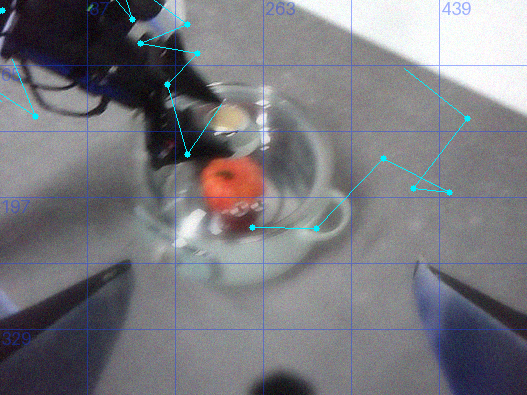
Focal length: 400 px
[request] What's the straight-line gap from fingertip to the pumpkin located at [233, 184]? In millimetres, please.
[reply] 353 millimeters
